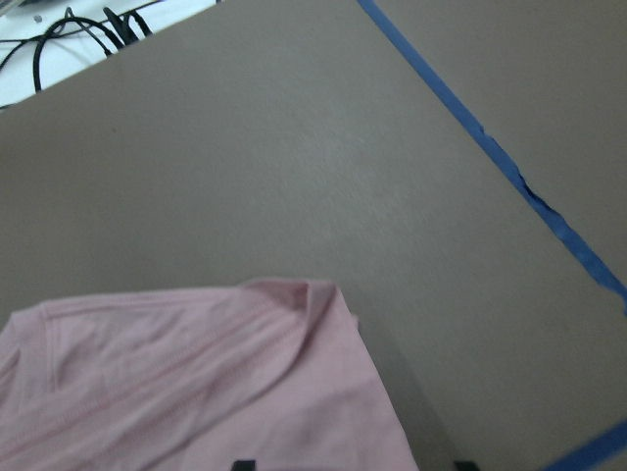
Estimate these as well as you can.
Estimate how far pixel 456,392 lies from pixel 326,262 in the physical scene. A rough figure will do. 10 cm.
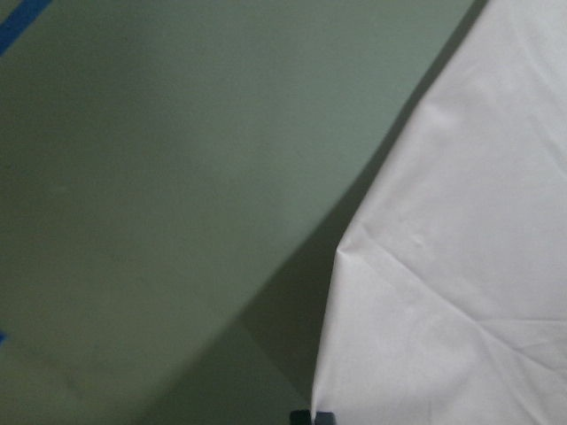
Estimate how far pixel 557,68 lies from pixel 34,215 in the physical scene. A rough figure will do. 34 cm.
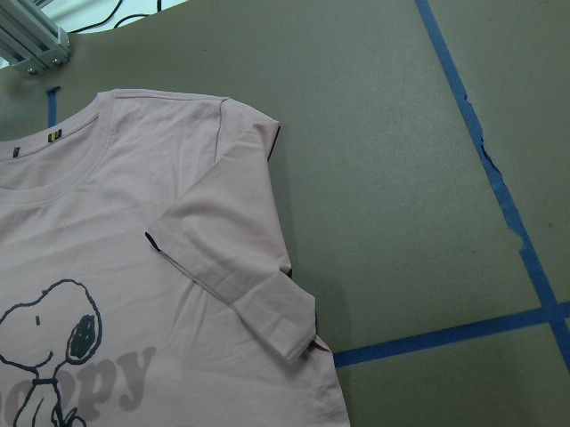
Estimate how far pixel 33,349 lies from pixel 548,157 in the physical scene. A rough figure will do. 45 cm.
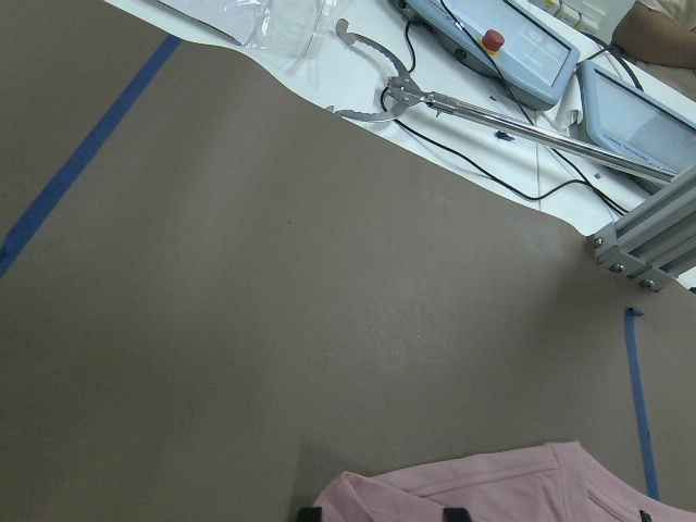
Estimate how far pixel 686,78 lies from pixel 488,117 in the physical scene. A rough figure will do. 94 cm.
